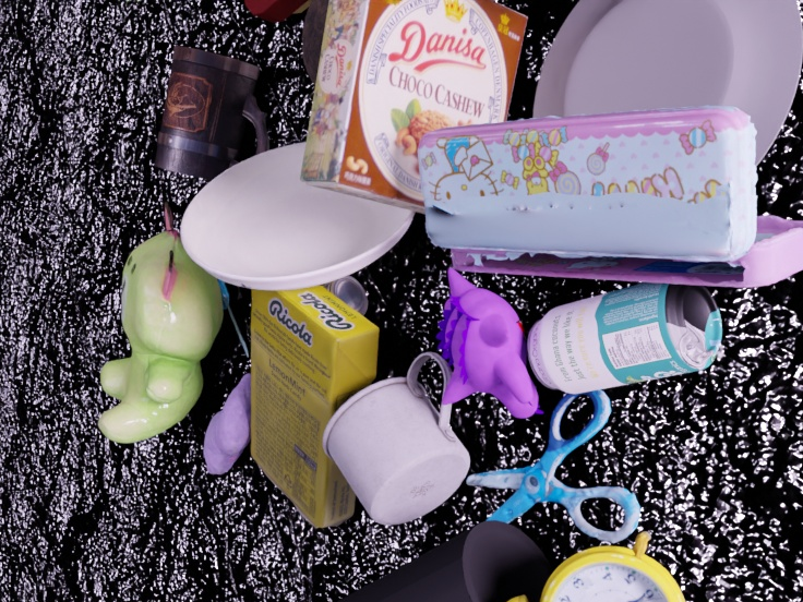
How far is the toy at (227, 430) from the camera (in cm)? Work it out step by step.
Edges: (250, 375), (209, 473)
Physical size across the line of sight ≈ 9.4 cm
Apparent size = √((250 - 209)² + (473 - 375)²) = 106 px
Focal length ≈ 1000 px
Depth = focal length · physical size / apparent size = 1000 · 9.4 / 106 = 88.7 cm
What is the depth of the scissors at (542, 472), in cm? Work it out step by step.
Edges: (466, 479), (639, 519)
Physical size across the line of sight ≈ 11.5 cm
Apparent size = √((639 - 466)² + (519 - 479)²) = 178 px
Depth = focal length · physical size / apparent size = 1000 · 11.5 / 178 = 64.6 cm
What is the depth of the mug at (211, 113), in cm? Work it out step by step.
Edges: (207, 52), (207, 179)
Physical size across the line of sight ≈ 11.7 cm
Apparent size = 179 - 52 = 127 px
Depth = focal length · physical size / apparent size = 1000 · 11.7 / 127 = 92.1 cm
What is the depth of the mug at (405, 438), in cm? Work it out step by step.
Edges: (323, 449), (450, 373)
Physical size across the line of sight ≈ 10.2 cm
Apparent size = √((450 - 323)² + (449 - 373)²) = 148 px
Depth = focal length · physical size / apparent size = 1000 · 10.2 / 148 = 68.9 cm
